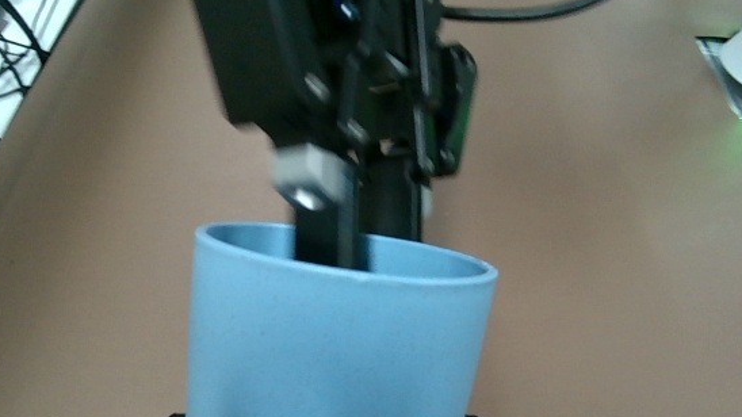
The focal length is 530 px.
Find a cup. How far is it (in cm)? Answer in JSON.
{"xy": [331, 374], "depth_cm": 10.7}
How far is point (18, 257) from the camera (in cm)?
48.9
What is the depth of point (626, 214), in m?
0.59
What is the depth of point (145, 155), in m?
0.57
